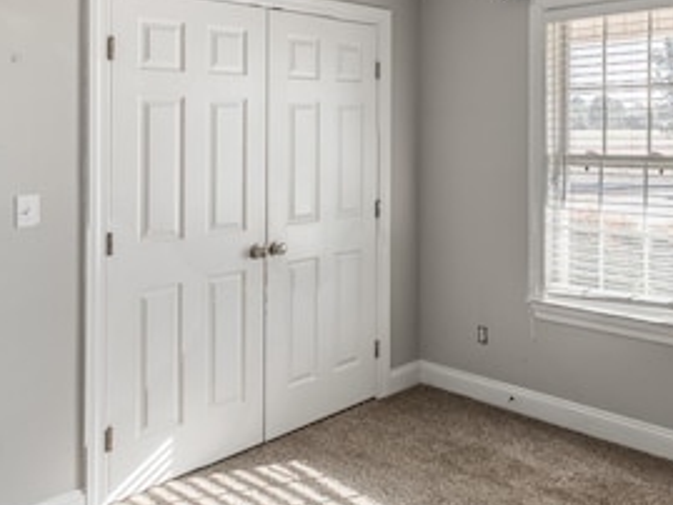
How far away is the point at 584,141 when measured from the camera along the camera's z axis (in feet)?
11.2

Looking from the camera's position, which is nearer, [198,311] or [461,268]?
[198,311]

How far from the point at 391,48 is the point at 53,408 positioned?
92.2 inches

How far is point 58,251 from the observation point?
302 centimetres

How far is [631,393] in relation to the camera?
335 cm

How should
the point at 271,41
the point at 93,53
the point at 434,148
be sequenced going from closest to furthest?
1. the point at 93,53
2. the point at 271,41
3. the point at 434,148

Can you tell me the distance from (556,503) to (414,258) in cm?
173

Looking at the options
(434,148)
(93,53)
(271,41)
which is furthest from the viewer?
(434,148)

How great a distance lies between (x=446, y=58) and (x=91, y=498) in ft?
8.68

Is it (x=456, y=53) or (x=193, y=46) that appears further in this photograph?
(x=456, y=53)

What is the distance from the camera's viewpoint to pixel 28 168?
2905 mm

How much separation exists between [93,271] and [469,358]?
6.65 ft

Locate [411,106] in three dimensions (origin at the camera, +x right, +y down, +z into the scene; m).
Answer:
(0.44, -0.85, 4.18)

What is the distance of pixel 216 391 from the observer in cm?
357

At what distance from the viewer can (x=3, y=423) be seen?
2981 millimetres

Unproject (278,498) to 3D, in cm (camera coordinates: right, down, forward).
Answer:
(-20, 97, 323)

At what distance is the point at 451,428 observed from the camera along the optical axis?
3.76 metres

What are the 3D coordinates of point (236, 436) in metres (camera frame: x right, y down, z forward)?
(-0.42, 0.82, 3.68)

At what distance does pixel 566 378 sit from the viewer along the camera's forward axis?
3.63 metres

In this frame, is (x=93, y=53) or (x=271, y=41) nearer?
(x=93, y=53)

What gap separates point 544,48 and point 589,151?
57 centimetres

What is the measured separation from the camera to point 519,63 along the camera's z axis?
3616 mm

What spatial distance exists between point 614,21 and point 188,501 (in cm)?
277
